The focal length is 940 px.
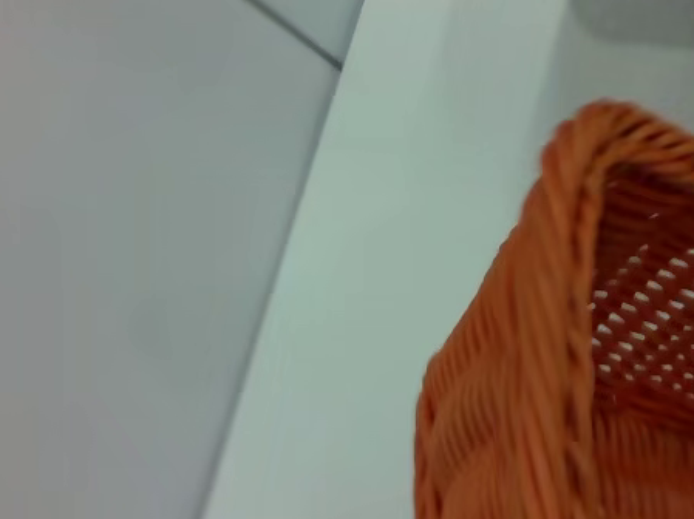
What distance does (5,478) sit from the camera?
0.399 meters

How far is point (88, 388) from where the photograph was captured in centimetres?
42.8

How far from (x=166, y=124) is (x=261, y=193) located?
0.251 ft

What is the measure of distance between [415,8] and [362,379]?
0.203 meters

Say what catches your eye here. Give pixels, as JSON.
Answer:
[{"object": "orange basket", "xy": [605, 439]}]

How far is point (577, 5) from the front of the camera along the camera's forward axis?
1.447 ft

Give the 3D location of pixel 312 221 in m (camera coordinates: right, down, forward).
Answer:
(-0.019, -0.021, 0.523)

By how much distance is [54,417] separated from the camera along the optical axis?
415 millimetres

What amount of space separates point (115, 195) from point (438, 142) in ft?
0.534

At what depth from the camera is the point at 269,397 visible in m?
0.515

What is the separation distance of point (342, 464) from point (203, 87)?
7.98 inches

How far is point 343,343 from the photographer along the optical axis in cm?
48.7

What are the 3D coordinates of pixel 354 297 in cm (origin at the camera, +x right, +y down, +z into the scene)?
(0.4, 2.0, 49.0)

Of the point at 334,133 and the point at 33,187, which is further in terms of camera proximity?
the point at 334,133

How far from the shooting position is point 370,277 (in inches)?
19.12

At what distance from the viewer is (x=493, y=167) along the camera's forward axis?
44.8cm
